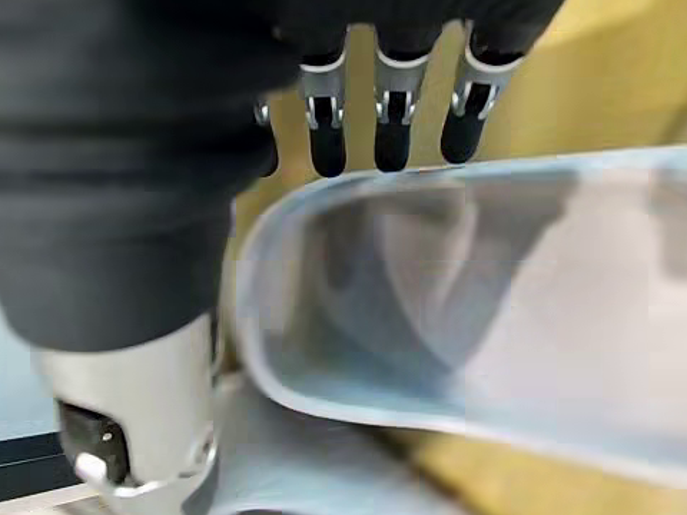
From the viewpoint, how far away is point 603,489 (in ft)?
0.441

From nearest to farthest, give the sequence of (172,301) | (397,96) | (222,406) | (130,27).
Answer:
(130,27), (172,301), (397,96), (222,406)

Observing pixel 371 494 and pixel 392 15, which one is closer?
pixel 392 15

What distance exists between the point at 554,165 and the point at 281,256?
0.283 feet

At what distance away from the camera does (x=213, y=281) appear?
6.5 centimetres

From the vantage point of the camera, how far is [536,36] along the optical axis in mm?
92

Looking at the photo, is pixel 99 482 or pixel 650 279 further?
pixel 650 279

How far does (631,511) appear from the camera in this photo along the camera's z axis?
134mm

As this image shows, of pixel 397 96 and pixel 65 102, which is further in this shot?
pixel 397 96

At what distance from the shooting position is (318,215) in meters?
0.139

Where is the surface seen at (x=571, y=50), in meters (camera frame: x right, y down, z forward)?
(0.087, -0.079, 0.180)

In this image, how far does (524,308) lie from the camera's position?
144mm

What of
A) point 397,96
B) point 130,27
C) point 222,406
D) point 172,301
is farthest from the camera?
point 222,406

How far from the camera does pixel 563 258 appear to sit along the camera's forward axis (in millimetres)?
140

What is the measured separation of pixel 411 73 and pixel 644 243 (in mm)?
80

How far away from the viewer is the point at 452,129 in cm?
15.2

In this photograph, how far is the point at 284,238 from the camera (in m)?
0.131

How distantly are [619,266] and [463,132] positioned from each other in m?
0.061

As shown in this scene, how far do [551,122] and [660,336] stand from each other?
96 mm

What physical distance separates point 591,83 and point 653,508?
0.147 meters

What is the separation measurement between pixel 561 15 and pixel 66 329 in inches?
7.77

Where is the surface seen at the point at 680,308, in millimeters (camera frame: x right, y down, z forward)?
(89, 14, 127)

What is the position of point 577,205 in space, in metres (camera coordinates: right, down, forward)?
(0.067, -0.015, 0.136)
